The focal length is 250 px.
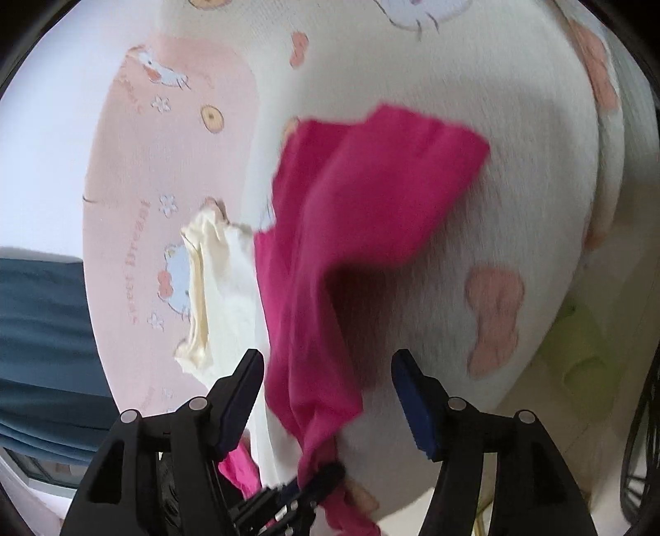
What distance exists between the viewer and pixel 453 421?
0.214ft

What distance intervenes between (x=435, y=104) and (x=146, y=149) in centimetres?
55.6

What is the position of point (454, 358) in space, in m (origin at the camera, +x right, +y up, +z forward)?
(0.063, -0.040, 0.111)

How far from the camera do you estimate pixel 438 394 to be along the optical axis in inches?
3.09

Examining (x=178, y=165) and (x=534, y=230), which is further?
(x=178, y=165)

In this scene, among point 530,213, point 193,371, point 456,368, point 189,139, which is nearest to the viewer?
point 530,213

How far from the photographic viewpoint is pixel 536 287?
0.083 meters

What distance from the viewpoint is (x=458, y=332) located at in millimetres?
109

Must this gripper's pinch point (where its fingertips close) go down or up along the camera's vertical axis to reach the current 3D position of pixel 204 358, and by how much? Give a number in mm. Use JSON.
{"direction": "down", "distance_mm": 146}

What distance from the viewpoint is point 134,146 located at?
1.226 feet

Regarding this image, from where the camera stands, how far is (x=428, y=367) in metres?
0.121

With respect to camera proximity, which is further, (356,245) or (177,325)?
(177,325)

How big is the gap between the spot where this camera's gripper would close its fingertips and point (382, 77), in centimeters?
18.3

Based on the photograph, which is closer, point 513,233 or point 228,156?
point 513,233

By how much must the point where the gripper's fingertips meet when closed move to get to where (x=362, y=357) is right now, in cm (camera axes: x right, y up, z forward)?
(2.1, -1.2, 2.3)

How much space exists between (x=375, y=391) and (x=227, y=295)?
28.6 centimetres

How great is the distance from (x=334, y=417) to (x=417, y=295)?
0.082 m

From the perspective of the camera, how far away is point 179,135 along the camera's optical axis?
0.385 metres

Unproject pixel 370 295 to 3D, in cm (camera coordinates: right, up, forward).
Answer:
(2.5, -1.0, 14.9)

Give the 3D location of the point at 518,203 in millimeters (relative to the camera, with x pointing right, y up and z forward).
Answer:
(82, 33, 83)

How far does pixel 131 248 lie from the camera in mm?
476

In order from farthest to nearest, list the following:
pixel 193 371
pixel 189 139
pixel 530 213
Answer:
pixel 193 371 → pixel 189 139 → pixel 530 213

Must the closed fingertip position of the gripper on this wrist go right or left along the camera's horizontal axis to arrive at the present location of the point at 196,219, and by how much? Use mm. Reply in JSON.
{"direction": "left", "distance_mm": 279}

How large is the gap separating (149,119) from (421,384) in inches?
24.28

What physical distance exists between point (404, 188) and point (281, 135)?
238 mm

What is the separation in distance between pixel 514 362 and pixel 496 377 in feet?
0.039

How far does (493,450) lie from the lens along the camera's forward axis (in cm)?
5.6
